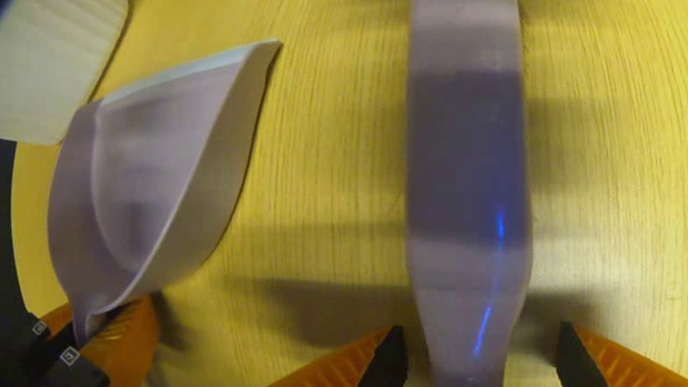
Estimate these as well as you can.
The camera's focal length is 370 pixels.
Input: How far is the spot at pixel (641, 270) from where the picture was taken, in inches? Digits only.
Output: 4.1
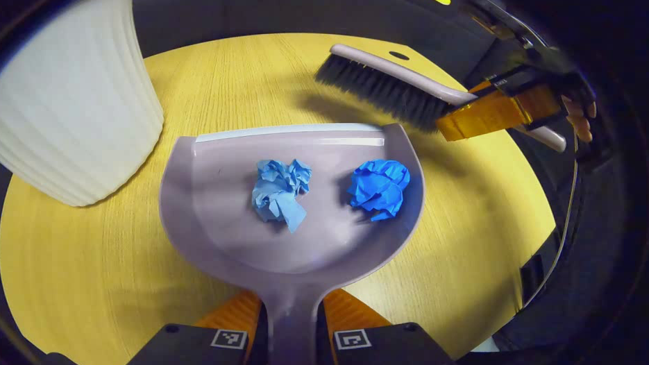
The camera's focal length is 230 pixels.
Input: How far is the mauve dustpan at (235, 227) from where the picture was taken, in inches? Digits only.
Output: 5.4
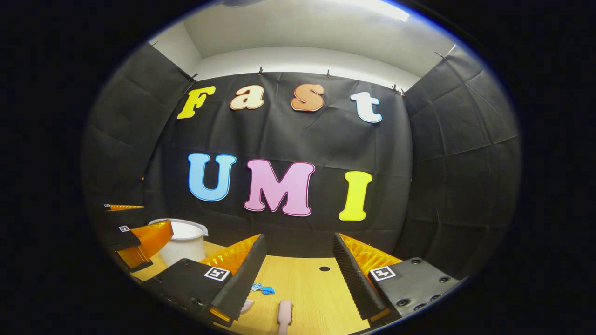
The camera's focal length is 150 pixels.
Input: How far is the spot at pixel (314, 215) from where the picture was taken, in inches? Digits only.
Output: 26.2
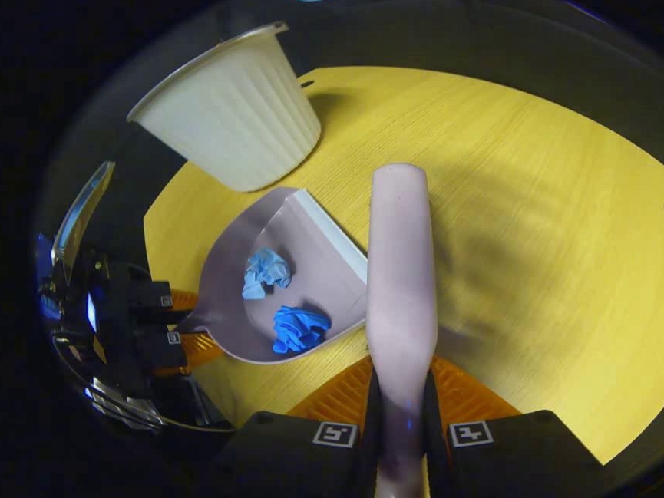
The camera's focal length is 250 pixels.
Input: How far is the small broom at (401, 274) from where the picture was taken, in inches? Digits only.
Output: 4.3
